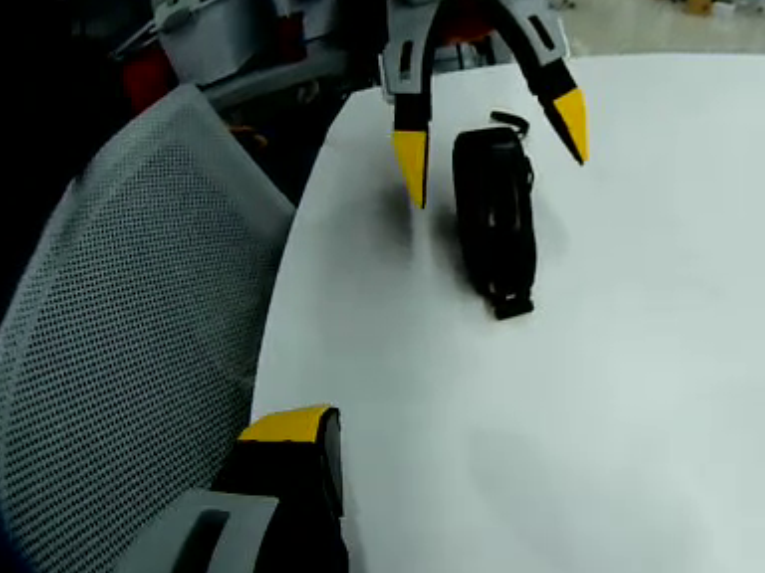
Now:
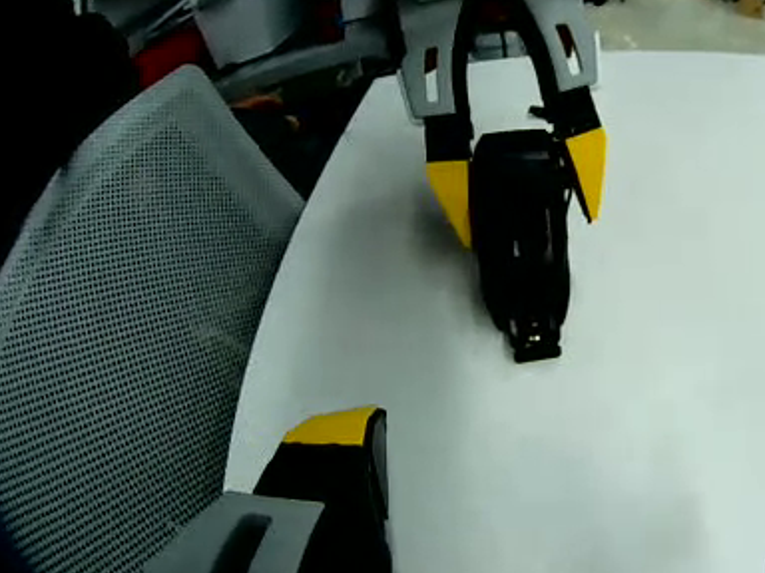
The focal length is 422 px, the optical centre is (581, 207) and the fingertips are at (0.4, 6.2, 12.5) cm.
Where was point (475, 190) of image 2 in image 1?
[456, 173]
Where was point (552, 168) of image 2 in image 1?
[517, 154]
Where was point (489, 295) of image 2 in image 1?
[472, 264]
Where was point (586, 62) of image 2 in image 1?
[557, 41]
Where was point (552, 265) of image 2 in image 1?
[521, 234]
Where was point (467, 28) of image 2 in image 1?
[440, 28]
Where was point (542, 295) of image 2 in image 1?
[515, 260]
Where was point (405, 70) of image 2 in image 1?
[385, 57]
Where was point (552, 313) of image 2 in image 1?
[524, 275]
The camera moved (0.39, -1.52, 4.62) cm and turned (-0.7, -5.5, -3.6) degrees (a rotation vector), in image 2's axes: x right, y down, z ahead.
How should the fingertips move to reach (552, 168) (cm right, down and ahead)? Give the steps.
Match in image 1: (517, 154)
Lens distortion: small
Corrected for the turn = (517, 154) rotated by (0.7, 5.5, 3.6) degrees = (561, 147)
Disparity in y = 147 - 168 = -21 px
Pixels from centre = 147 - 207 = -60 px
Depth = (focal length * move down - pixels from centre * move ahead) / disparity = (422 * (-1.52) - (-60) * 4.62) / (-21) = (-641.44 - (-277.2)) / (-21) = -364.24 / (-21) = 17.3 cm
Right of the camera = (x - centre x) * depth / focal length = (552 - 581) * 17.3 / 422 = -1.2 cm
Down from the camera = (y - centre y) * depth / focal length = (168 - 207) * 17.3 / 422 = -1.6 cm
Offset = (right, down, depth) - fingertips = (-1.2, -1.6, 17.3) - (0.4, 6.2, 12.5) = (-1.6, -7.8, 4.8) cm
Between the fingers? no
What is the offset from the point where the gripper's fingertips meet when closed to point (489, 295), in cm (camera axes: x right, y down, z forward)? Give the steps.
Match in image 1: (472, 264)
Lens distortion: small
Corrected for the turn = (472, 264) rotated by (0.7, 5.5, 3.6) degrees = (511, 252)
Disparity in y = 252 - 295 = -43 px
Pixels from centre = 252 - 207 = 45 px
Depth = (focal length * move down - pixels from centre * move ahead) / disparity = (422 * (-1.52) - 45 * 4.62) / (-43) = (-641.44 - 207.9) / (-43) = -849.34 / (-43) = 19.8 cm
Right of the camera: about -4.5 cm
Down from the camera: about 4.3 cm
Offset = (right, down, depth) - fingertips = (-4.5, 4.3, 19.8) - (0.4, 6.2, 12.5) = (-4.9, -1.9, 7.3) cm
Between the fingers? no
